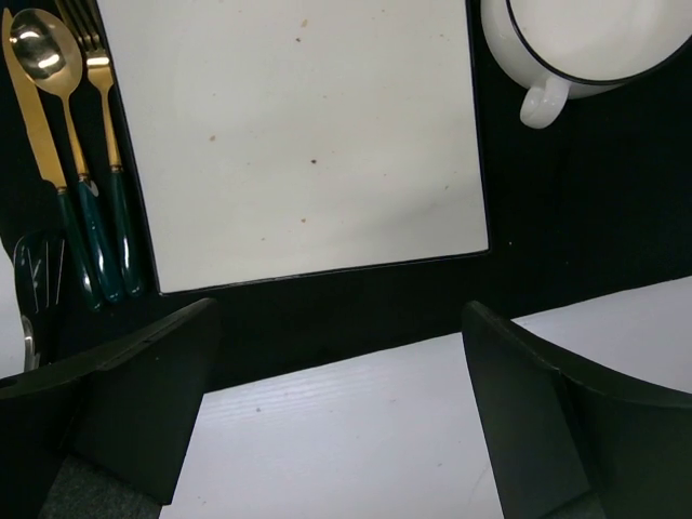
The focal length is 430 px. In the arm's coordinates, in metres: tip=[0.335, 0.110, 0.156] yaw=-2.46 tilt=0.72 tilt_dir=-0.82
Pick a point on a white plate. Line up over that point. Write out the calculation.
White plate: at (304, 129)
Going straight down, the gripper lands at: (360, 256)
Gap right in the image ≈ -0.035 m
Gap up in the image ≈ 0.080 m
Image right, in the arm's axes = (cos(yaw), sin(yaw)) = (cos(-2.46), sin(-2.46)) = (-0.777, -0.630)
Image up, in the arm's axes = (-sin(yaw), cos(yaw)) = (0.630, -0.777)
Move = gap right · image right + gap up · image up = -0.035 · (-0.777, -0.630) + 0.080 · (0.630, -0.777) = (0.078, -0.040) m
Goal = tip + move = (0.335, 0.110) + (0.078, -0.040) = (0.413, 0.070) m
Length of the move = √(0.078² + (-0.040)²) = 0.088 m
Lined up already (within 0.02 m)? 0.088 ≥ 0.02, so no
